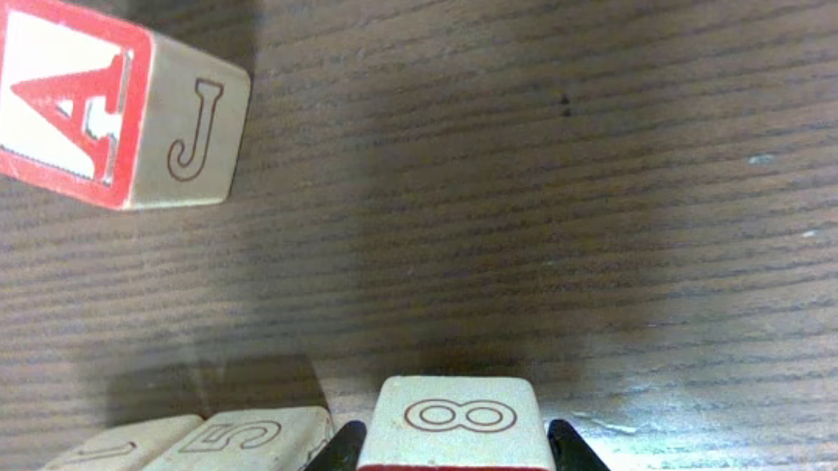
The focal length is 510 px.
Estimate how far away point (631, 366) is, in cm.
10.7
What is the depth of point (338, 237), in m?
0.112
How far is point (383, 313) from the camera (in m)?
0.113
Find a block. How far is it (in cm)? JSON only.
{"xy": [112, 117], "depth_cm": 8.2}
